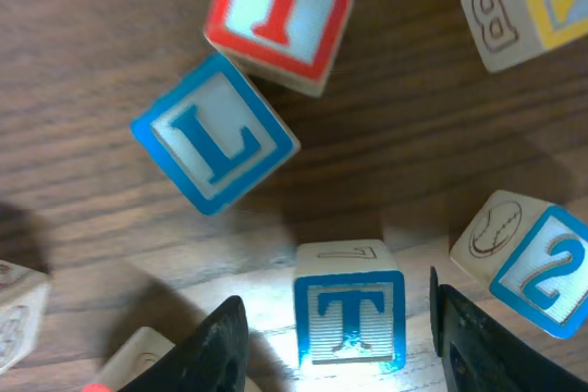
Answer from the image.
the cube at pixel (280,34) offset from the jaw tips along pointing direction (centimetres): 2.3
vertical error from the tool axis to the pale block at pixel (350,278), wrist view (centimetres; count up as positive): 1.0
Gripper-view vertical move to the cube at pixel (280,34): up
lateral correction for the cube at pixel (280,34): left
remaining fingertip advance to the pale block at pixel (350,278) (centimetres): 0.6
the pale block at pixel (350,278) offset left or right of the fingertips (centimetres; use signs: + is right): 0.5
